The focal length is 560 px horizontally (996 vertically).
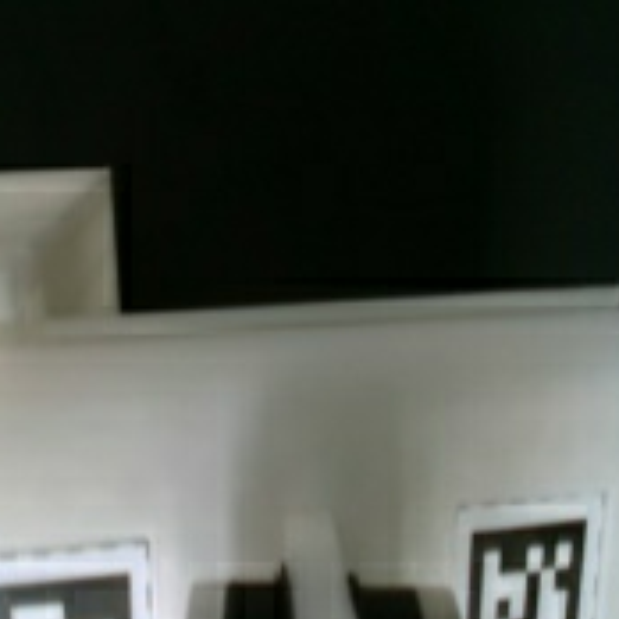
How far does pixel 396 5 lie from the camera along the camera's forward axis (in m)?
0.132

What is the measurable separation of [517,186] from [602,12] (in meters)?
0.029

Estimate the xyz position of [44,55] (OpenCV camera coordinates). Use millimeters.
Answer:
(-60, -33, 126)

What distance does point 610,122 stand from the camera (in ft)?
0.460

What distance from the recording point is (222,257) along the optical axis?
0.447 feet

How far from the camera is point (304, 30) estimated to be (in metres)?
0.131

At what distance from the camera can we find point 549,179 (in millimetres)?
141

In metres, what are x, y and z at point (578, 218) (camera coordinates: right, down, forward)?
(0.066, -0.012, 0.143)

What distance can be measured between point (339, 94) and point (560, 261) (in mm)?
60

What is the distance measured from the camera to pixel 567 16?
135mm

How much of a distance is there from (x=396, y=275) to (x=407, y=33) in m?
0.032

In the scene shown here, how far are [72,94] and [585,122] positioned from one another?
0.397 feet

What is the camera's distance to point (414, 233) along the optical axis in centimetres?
14.0

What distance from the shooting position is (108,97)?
0.128m

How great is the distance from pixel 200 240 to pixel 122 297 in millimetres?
21

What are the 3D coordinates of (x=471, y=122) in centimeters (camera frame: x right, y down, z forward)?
(3.8, -2.5, 13.7)

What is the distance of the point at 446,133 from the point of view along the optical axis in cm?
13.7
